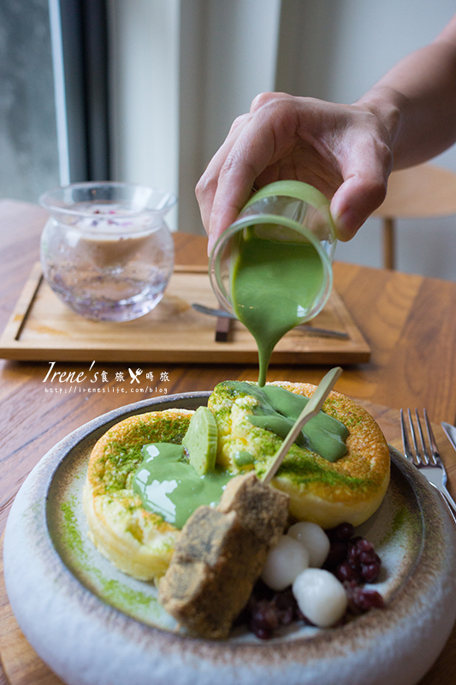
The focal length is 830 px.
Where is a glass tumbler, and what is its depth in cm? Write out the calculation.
Location: (278, 227)
Edge pixels: (218, 299), (328, 201)
Size in pixels = √((328 − 218)² + (299 − 201)²) = 147 px
Actual size ≈ 7.3 cm
Distance = focal length × actual size / size in pixels = 830 × 7.3 / 147 = 41.2 cm
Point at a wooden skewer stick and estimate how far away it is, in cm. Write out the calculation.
Location: (304, 419)
Edge pixels: (263, 482), (338, 366)
Size in pixels = √((338 − 263)² + (482 − 366)²) = 138 px
Actual size ≈ 6.7 cm
Distance = focal length × actual size / size in pixels = 830 × 6.7 / 138 = 40.3 cm
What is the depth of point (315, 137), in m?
0.479
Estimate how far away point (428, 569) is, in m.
0.372
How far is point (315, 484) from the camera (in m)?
0.393
